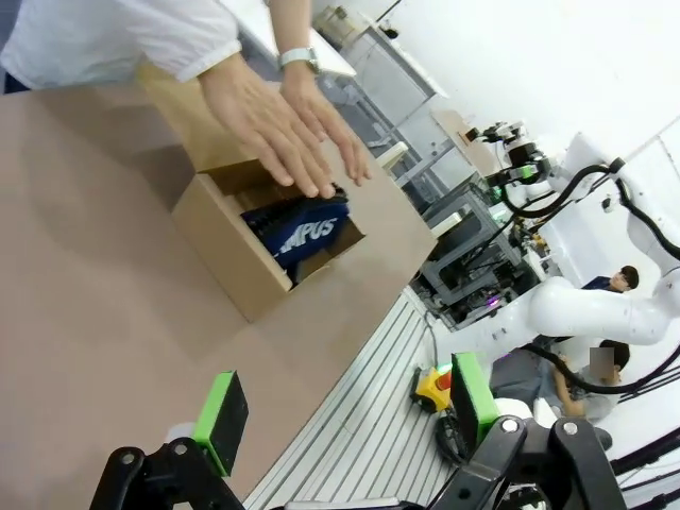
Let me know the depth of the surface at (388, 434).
approximately 727 millimetres
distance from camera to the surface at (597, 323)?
approximately 726 millimetres
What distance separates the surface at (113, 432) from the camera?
approximately 289 millimetres
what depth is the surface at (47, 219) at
approximately 340 millimetres
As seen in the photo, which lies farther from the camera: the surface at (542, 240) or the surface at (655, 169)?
the surface at (655, 169)
